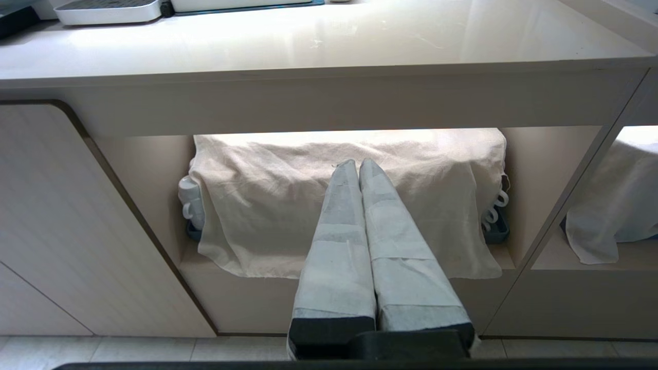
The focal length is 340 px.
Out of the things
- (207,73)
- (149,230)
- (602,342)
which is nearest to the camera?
(207,73)

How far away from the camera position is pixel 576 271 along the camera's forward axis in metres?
0.77

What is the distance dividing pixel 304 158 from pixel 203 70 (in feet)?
1.19

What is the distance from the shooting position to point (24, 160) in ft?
1.87

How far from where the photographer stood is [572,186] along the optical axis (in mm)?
583

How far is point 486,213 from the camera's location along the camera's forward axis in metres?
0.78

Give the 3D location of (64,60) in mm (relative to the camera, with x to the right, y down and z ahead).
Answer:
(-410, -199, 511)

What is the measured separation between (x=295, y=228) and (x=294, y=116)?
359 mm

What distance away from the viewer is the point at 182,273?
846 mm

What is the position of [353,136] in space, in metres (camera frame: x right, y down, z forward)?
(0.056, -0.125, 0.790)

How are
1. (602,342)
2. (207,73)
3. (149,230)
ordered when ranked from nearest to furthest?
(207,73)
(149,230)
(602,342)

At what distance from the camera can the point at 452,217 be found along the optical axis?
739 mm

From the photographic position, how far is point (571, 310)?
0.89m

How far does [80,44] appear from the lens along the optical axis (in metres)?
0.56

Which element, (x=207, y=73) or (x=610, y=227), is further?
(x=610, y=227)

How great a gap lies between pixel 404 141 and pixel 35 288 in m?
1.06

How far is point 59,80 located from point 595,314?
1290 mm

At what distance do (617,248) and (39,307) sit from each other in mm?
1582

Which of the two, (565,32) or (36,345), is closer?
(565,32)

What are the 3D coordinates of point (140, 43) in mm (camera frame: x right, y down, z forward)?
(-314, -241, 547)

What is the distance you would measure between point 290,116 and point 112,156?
1.122 ft

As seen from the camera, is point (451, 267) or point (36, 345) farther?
point (36, 345)

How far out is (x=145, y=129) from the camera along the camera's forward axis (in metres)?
0.53
